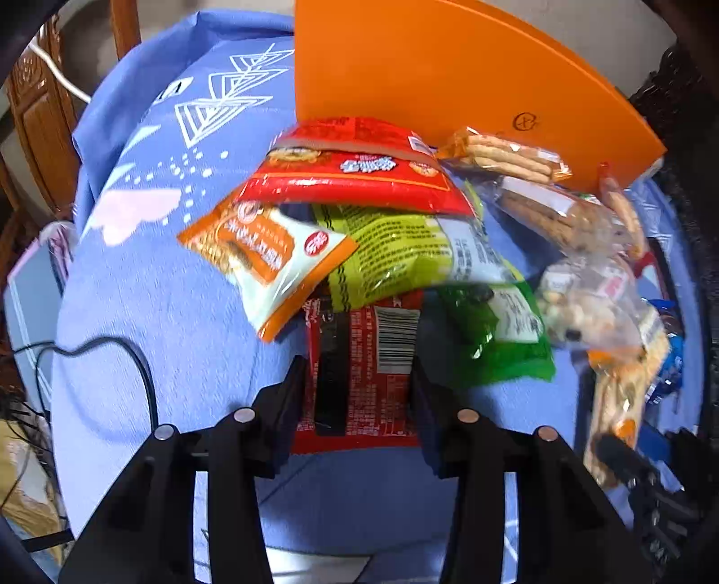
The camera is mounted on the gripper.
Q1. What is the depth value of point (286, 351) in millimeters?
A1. 129

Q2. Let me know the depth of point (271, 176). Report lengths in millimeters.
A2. 112

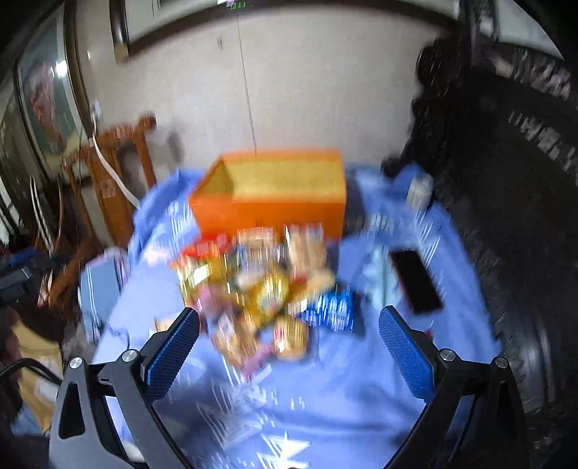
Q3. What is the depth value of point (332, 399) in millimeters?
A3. 274

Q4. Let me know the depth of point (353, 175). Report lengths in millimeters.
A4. 641

